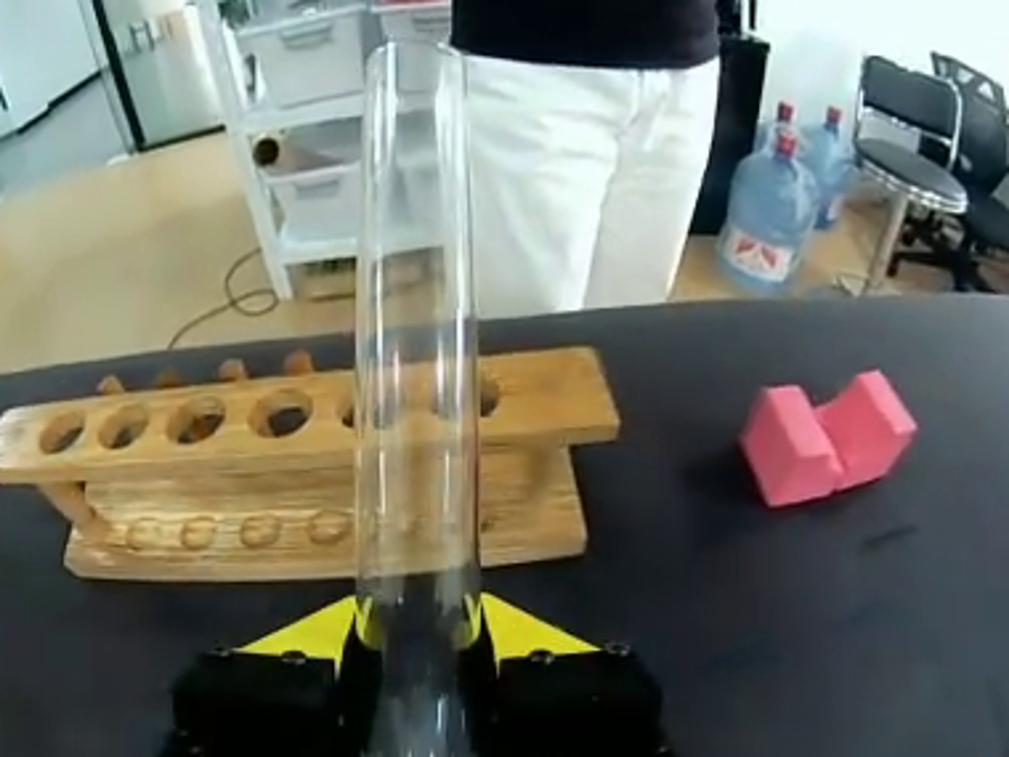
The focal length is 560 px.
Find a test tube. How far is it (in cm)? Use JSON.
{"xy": [412, 391], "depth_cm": 9.9}
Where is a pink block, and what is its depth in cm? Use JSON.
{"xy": [784, 444], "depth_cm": 21.2}
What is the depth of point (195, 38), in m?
2.521
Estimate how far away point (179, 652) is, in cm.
20.4
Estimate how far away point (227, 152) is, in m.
2.594
